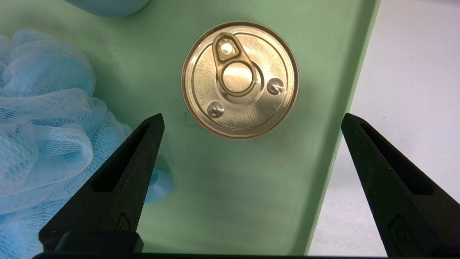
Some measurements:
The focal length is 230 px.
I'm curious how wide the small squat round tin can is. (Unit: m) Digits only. 0.067
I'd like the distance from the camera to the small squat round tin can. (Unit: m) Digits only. 0.132
